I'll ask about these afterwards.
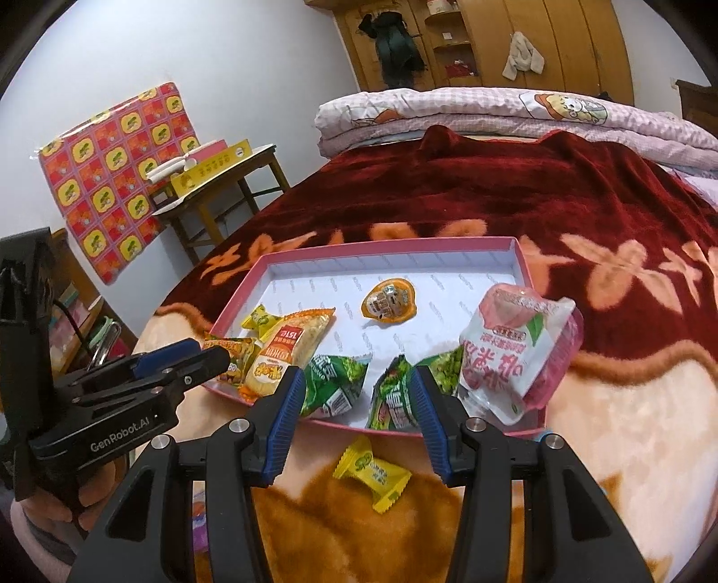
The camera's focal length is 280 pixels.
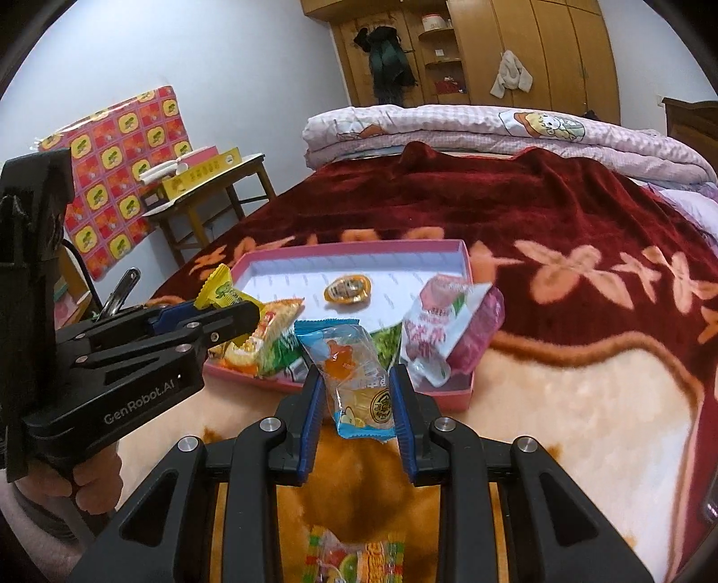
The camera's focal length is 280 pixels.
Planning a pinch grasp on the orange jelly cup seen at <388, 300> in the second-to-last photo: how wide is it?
4.5 cm
